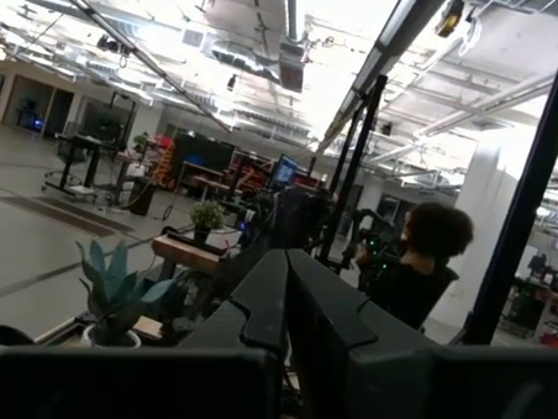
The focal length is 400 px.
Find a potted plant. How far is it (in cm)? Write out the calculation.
Position in the image: (120, 297)
Edges: (88, 294), (163, 294)
Apparent size = 163 - 88 = 75 px
Real size ≈ 12.6 cm
Depth = focal length · real size / apparent size = 400 · 12.6 / 75 = 67.2 cm
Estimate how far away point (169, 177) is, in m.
5.56
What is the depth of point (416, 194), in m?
5.26
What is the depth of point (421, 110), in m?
5.05
